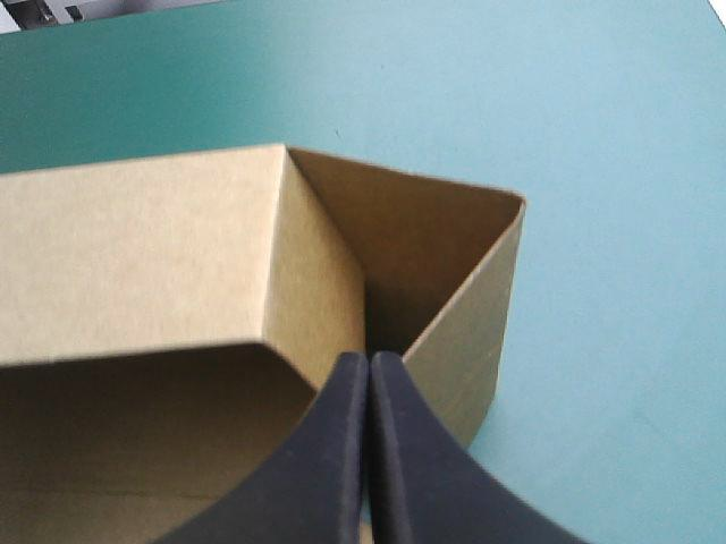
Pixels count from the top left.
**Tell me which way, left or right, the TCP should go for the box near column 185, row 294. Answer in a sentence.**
Measured against the claw, the box lies left.

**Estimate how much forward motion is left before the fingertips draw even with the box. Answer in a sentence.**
The box lies ahead of the gripper tips, along the gripper axis, by 0.079 metres.

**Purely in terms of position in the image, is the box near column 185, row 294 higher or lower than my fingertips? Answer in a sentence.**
In the image, the box near column 185, row 294 appears higher than the fingertips.

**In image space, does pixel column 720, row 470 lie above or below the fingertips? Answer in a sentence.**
In the photo, pixel column 720, row 470 is below the fingertips.

